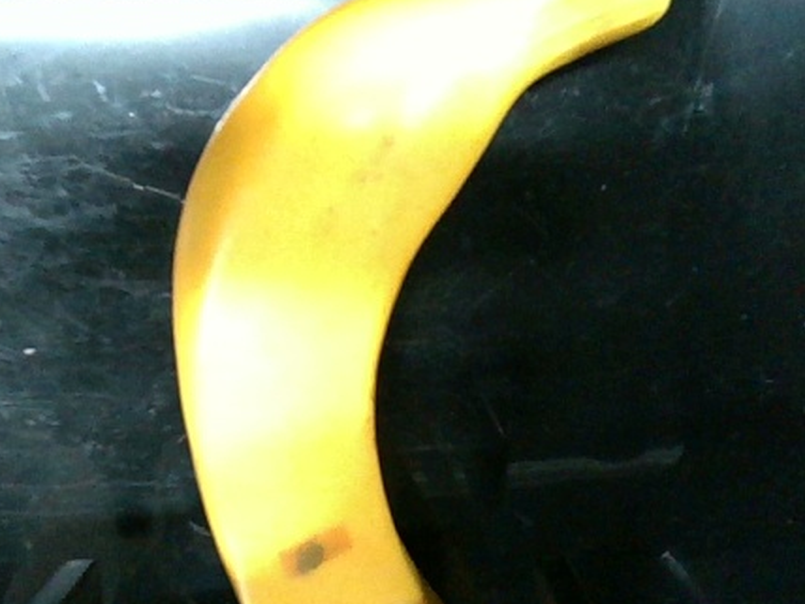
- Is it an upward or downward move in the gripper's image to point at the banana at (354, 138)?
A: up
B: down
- A
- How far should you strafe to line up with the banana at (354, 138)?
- 0.9 cm to the right
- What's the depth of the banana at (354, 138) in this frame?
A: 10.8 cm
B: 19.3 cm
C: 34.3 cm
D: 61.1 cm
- A
